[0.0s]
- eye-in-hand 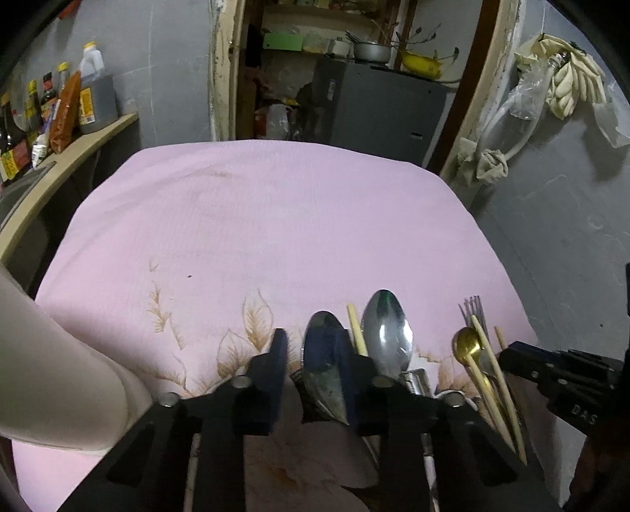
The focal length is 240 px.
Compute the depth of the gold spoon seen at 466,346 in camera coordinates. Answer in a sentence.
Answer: It's 13.8 cm away.
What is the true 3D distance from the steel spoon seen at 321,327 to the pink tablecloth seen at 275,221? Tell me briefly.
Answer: About 10.1 cm, straight-line.
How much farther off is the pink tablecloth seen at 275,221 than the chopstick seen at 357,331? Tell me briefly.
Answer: Roughly 4.8 cm.
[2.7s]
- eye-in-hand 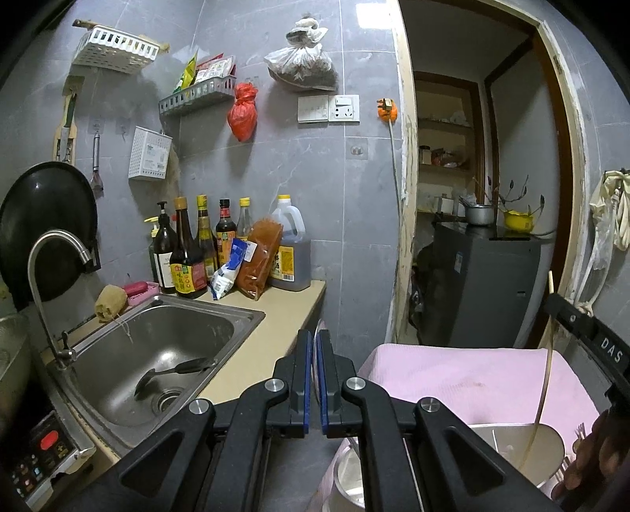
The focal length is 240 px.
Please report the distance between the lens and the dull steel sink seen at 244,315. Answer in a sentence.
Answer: It's 52.6 cm away.
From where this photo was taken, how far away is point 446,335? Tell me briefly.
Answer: Roughly 112.5 cm from the viewpoint.
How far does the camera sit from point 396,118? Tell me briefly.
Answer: Estimated at 52.5 cm.
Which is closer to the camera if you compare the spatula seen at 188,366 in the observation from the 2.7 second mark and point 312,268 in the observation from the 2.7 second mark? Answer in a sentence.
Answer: It looks like the spatula seen at 188,366 in the observation from the 2.7 second mark is nearer.
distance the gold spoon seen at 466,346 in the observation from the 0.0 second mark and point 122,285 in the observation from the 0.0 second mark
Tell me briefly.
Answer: Best guess: 23.9 cm.
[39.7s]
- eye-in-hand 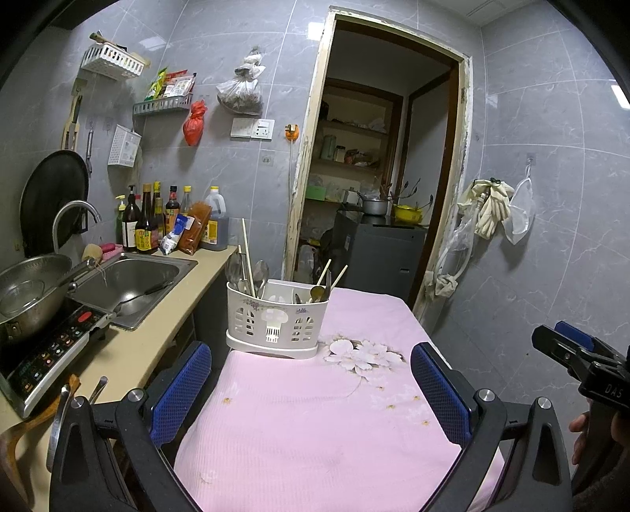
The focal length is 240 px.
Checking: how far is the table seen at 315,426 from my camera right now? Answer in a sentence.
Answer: It's about 31.7 cm away.
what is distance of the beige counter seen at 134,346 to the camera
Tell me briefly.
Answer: Maybe 36.7 cm.
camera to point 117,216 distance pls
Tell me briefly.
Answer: Depth: 75.7 cm.
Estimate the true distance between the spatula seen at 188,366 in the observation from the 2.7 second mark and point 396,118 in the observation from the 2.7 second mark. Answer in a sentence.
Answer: My estimate is 75.2 cm.
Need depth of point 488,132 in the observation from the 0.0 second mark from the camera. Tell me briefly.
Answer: Somewhere near 41.2 cm.
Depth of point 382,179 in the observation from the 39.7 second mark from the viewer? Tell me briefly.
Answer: 210.2 cm, roughly.
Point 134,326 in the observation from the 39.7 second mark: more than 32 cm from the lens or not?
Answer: Yes.
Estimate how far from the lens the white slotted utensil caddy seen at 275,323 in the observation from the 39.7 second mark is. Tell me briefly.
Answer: Depth: 42.5 cm.
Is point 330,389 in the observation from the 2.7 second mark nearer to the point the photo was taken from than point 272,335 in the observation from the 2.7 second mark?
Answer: Yes.
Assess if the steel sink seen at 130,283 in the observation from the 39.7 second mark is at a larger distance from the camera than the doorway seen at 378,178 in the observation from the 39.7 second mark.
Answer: No.
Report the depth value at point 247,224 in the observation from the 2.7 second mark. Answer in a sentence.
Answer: Its depth is about 71.7 cm.
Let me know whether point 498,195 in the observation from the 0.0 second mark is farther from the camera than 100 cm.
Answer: No.
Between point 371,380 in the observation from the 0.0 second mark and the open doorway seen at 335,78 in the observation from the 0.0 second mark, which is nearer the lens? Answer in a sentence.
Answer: Point 371,380 in the observation from the 0.0 second mark is nearer.
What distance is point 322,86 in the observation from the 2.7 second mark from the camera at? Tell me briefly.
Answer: Somewhere near 51.1 cm.
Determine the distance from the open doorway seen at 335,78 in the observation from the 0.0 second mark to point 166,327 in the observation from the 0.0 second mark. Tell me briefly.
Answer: 103.7 cm or so.
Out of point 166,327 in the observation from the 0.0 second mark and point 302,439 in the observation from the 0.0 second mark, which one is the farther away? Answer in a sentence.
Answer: Point 166,327 in the observation from the 0.0 second mark sits farther back.
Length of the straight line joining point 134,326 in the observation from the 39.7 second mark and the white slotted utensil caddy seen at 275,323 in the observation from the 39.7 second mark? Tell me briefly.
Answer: 31.9 cm or so.
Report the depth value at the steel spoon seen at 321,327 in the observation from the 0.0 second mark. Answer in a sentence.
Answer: That's 11.8 cm.
